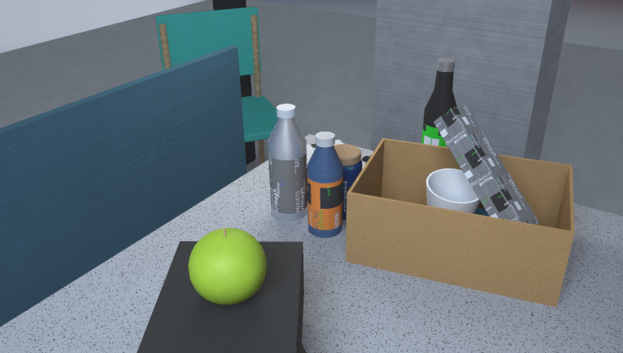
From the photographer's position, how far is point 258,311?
61.7cm

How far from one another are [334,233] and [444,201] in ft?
0.64

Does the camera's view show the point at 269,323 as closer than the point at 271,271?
Yes

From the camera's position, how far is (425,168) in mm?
979

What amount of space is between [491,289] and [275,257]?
0.32 m

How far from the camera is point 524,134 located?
2037mm

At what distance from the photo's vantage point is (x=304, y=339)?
73.6 centimetres

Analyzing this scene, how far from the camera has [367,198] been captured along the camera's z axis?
2.671 feet

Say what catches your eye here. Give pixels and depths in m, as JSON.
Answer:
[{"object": "bottle", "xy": [287, 167], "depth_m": 0.932}]

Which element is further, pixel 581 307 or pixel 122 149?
pixel 122 149

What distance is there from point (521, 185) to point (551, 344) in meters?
0.29

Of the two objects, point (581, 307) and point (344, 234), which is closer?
point (581, 307)

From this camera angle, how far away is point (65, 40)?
17.210 ft

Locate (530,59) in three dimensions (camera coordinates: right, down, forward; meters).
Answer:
(0.726, -0.387, 1.923)

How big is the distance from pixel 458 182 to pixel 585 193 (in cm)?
211.7

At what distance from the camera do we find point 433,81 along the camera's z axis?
2.15 metres

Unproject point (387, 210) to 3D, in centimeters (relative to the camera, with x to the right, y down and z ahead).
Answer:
(10.7, 4.8, 81.2)

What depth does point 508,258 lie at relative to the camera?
777 millimetres
